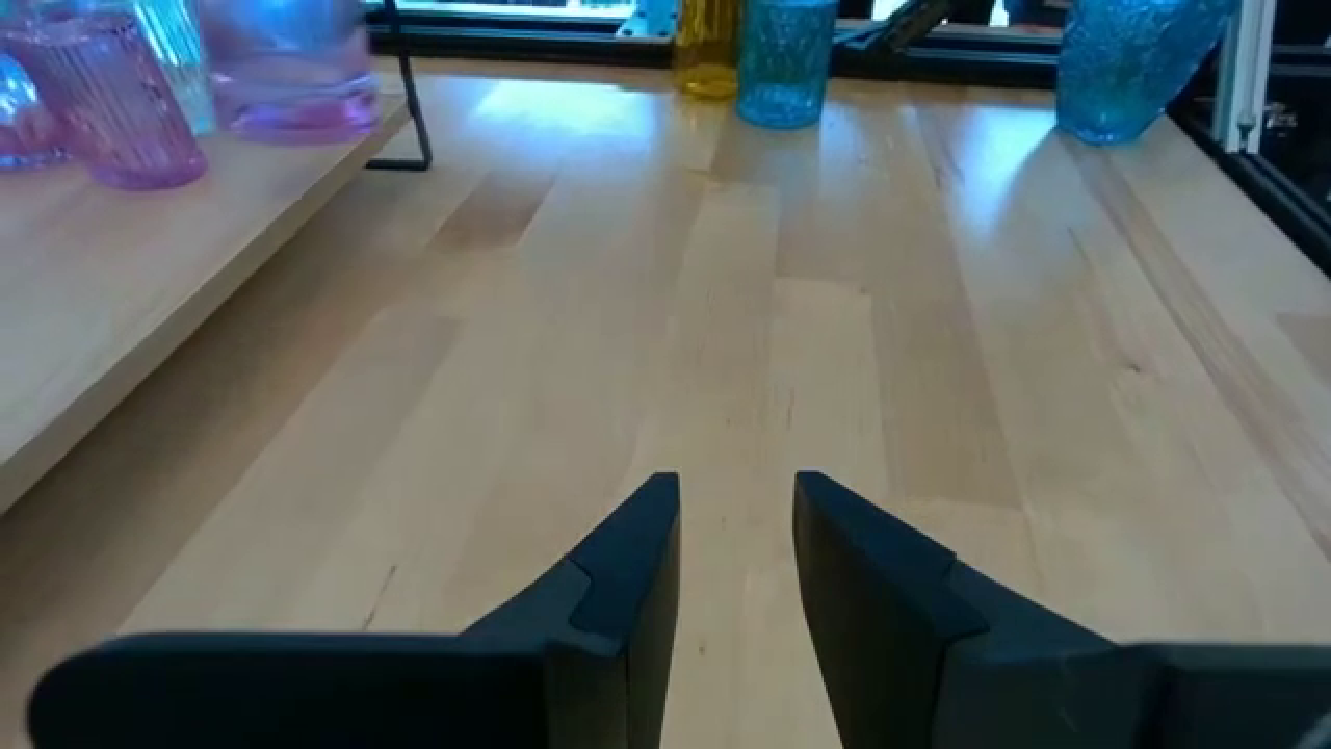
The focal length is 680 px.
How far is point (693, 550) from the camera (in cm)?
22.4
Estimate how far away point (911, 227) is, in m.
0.375
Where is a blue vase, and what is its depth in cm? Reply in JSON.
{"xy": [1138, 42], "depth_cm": 41.2}
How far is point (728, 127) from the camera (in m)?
0.477
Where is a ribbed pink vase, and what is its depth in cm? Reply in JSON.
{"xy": [86, 55], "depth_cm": 28.1}
